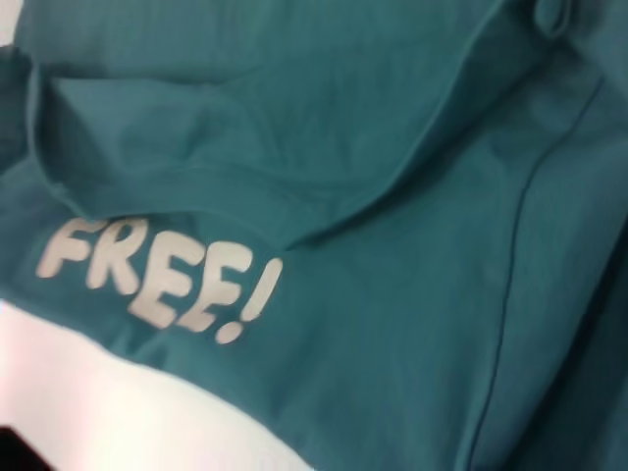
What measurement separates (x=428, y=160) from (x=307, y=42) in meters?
0.10

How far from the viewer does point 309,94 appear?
30.1 cm

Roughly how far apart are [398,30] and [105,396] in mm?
275

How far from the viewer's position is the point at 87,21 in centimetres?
43.0

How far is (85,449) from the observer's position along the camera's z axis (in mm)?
375

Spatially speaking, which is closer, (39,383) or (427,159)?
(427,159)

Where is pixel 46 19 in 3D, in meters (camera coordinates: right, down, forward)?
(-0.204, -0.163, 0.447)

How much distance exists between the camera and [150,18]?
0.39 meters

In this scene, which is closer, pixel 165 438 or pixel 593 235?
pixel 593 235

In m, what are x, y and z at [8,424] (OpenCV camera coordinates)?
(-0.226, 0.135, 0.433)

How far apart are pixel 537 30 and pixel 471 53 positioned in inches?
1.04

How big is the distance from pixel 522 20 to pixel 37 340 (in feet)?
1.23

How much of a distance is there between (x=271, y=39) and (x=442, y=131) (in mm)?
122

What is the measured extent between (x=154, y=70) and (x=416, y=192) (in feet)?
0.68

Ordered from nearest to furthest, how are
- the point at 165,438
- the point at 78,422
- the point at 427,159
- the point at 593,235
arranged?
the point at 593,235
the point at 427,159
the point at 165,438
the point at 78,422

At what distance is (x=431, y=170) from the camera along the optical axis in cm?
26.7

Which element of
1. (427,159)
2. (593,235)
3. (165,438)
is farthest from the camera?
(165,438)

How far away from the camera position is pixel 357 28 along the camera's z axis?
11.45 inches

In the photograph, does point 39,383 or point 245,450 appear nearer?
point 245,450

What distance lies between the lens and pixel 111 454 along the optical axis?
1.178 feet

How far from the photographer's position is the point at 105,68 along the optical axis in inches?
16.27

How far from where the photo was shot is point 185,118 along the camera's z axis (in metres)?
0.34

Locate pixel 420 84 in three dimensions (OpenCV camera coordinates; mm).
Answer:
(46, -70, 271)
